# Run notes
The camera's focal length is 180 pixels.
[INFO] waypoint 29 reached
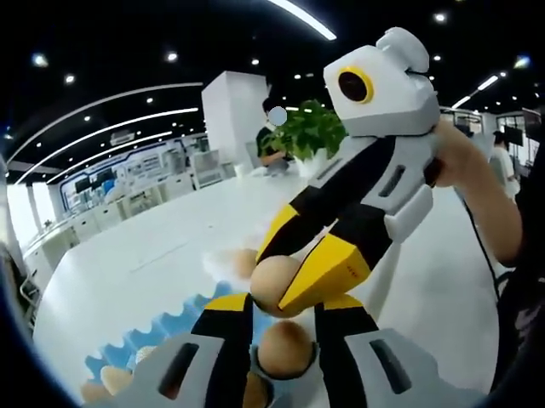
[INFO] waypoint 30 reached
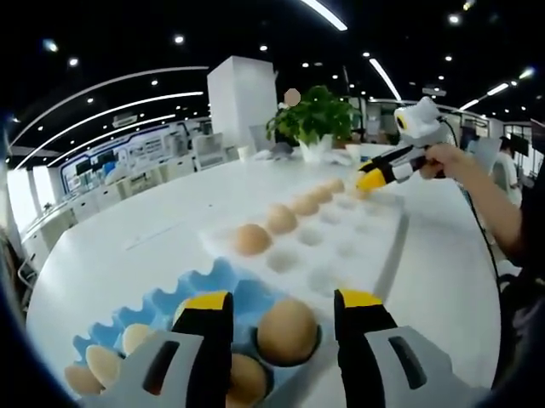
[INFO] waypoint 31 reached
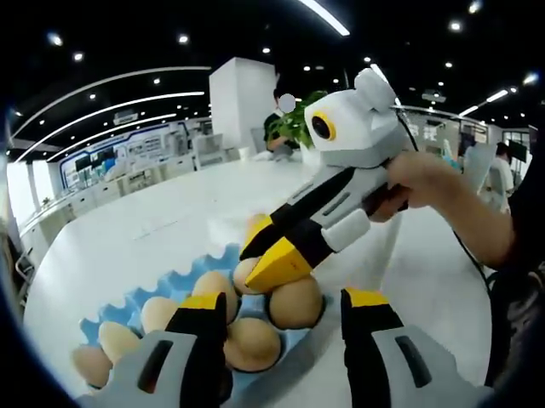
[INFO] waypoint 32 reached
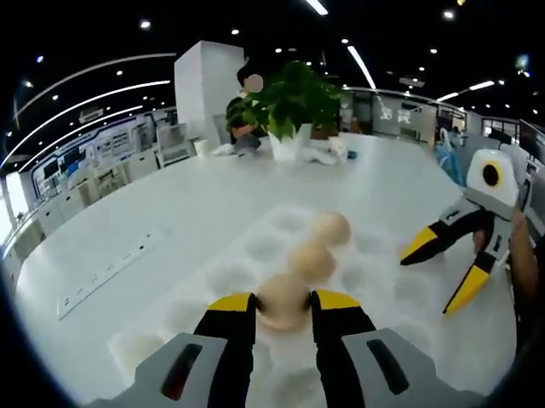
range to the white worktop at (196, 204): 0.3 metres.
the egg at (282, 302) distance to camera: 0.1 metres.
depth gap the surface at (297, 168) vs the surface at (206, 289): 0.4 metres.
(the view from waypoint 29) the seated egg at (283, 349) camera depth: 0.1 metres.
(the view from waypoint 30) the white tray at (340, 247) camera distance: 0.2 metres.
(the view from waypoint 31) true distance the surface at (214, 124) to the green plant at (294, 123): 3.4 metres.
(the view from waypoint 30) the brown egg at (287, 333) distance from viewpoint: 0.1 metres.
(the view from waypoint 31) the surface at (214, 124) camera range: 3.4 metres.
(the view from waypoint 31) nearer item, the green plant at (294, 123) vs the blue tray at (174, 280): The blue tray.
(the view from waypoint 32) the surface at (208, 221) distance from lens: 0.3 metres.
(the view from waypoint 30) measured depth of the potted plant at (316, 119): 0.6 metres.
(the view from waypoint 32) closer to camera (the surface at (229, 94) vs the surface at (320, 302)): The surface at (320, 302).
